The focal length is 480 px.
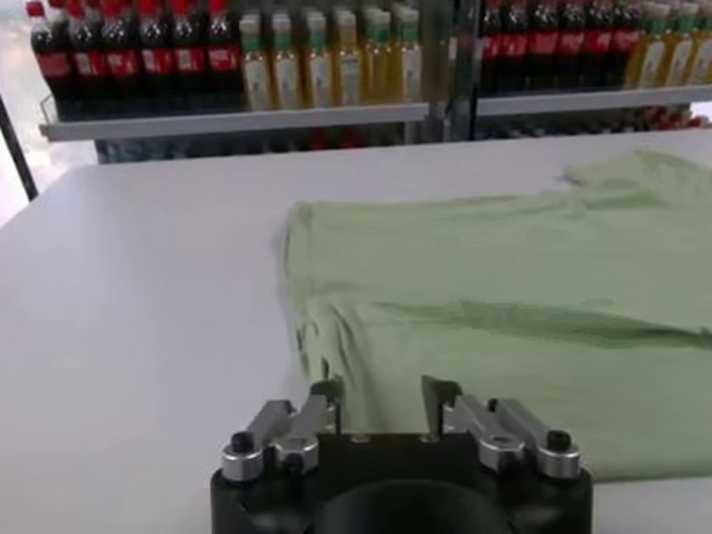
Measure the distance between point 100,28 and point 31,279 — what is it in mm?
826

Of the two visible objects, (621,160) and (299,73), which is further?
(299,73)

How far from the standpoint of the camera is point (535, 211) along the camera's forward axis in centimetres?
48.3

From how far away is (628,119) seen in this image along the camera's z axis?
4.779 ft

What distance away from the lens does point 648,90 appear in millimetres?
1210

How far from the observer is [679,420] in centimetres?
27.1

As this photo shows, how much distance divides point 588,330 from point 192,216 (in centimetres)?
38.8

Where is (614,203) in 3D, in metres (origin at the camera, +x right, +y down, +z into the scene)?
(0.274, -0.067, 0.501)

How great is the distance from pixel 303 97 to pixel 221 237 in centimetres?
75.9

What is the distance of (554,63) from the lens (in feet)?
3.847

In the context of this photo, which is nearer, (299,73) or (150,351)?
(150,351)

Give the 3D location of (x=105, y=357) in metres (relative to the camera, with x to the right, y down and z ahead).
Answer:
(-0.171, 0.062, 0.323)

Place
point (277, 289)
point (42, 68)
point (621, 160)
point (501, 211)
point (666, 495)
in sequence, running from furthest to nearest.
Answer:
point (42, 68) → point (621, 160) → point (501, 211) → point (277, 289) → point (666, 495)

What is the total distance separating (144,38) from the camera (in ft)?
3.316

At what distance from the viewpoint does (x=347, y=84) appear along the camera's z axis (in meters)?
1.119

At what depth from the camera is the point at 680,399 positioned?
284mm

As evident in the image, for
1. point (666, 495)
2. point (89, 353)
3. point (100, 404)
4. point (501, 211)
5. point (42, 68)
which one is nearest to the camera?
point (666, 495)

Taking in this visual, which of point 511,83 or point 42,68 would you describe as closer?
point 42,68

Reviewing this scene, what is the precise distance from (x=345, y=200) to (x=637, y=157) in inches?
15.41

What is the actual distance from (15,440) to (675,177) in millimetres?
669

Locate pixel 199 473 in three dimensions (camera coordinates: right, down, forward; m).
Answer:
(-0.082, 0.108, 0.248)

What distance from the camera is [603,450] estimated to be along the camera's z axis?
0.832ft

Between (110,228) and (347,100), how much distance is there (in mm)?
778
